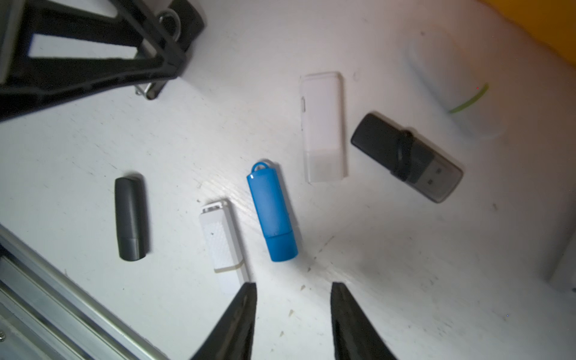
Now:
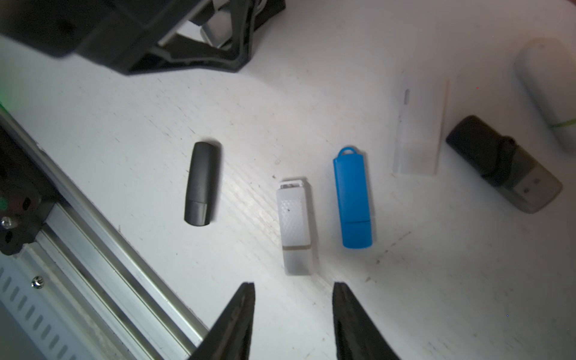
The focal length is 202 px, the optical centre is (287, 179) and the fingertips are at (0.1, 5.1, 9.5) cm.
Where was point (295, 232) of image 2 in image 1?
[222, 254]
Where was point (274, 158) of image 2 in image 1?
[195, 182]
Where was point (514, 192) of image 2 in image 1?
[420, 185]
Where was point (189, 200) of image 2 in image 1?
[121, 237]
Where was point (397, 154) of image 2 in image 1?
[306, 163]
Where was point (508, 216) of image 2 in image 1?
[421, 208]
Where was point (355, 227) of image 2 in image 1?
[278, 240]
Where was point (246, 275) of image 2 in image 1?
[191, 299]
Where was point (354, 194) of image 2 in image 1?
[271, 208]
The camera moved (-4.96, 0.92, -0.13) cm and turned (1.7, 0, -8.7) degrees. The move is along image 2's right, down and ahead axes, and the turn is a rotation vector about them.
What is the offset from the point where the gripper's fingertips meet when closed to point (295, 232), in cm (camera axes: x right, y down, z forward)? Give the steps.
Match in image 1: (222, 254)
Lens distortion: small
Without the rotation = (222, 254) rotated by (-1.7, 0, 8.7) degrees = (210, 250)
Parallax in x = 210 - 295 = -85 px
Pixels from centre = 210 - 287 = -77 px
Depth = (focal length · move right - pixels from centre · move ahead) / parallax = (202 · (-4.96) - (-77) · (-0.13)) / (-85) = (-1001.92 - 10.01) / (-85) = -1011.93 / (-85) = 11.9 cm
Right of the camera ≈ 0.5 cm
Down from the camera ≈ 2.9 cm
Offset = (right, down, depth) - fingertips = (0.5, 2.9, 11.9) - (0.1, 5.1, 9.5) = (0.4, -2.2, 2.4) cm
Is that point where the fingertips would close? no
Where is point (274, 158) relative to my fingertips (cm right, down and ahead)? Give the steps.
Match in image 1: (195, 182)
Lens distortion: small
Without the rotation = (195, 182) rotated by (-1.7, 0, 8.7) degrees = (195, 174)
Parallax in x = 195 - 274 = -79 px
Pixels from centre = 195 - 287 = -92 px
Depth = (focal length · move right - pixels from centre · move ahead) / parallax = (202 · (-4.96) - (-92) · (-0.13)) / (-79) = (-1001.92 - 11.96) / (-79) = -1013.88 / (-79) = 12.8 cm
Right of the camera = (x - centre x) · depth / focal length = (274 - 287) · 12.8 / 202 = -0.8 cm
Down from the camera = (y - centre y) · depth / focal length = (158 - 179) · 12.8 / 202 = -1.3 cm
Offset = (right, down, depth) - fingertips = (-0.8, -1.3, 12.8) - (0.1, 5.1, 9.5) = (-0.9, -6.4, 3.3) cm
Is that point where the fingertips would close? no
